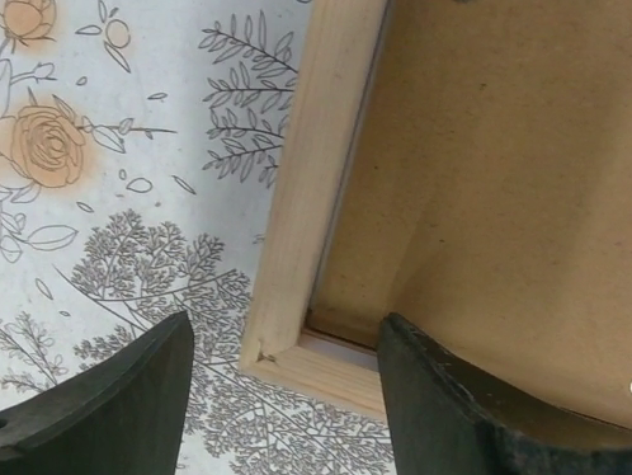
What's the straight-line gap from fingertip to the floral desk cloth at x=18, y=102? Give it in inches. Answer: I estimate 4.3 in.
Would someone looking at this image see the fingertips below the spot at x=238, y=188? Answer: Yes.
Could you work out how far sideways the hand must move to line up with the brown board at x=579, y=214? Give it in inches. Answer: It comes to 2.9 in right.
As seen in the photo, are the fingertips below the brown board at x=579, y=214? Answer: Yes.
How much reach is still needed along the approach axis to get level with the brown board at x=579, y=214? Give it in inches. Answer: The brown board at x=579, y=214 is 0.5 in ahead.
